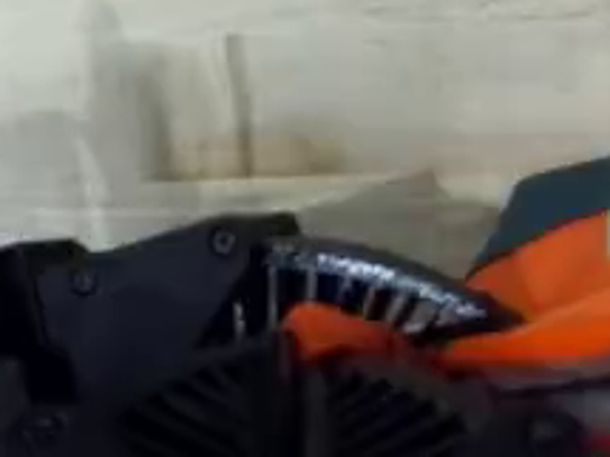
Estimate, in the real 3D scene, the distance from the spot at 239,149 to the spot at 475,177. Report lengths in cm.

7.9

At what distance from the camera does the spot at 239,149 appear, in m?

0.334

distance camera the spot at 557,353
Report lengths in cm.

21.2

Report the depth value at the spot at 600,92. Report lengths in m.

0.280

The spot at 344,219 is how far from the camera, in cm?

31.8

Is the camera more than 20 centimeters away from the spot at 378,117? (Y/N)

Y.

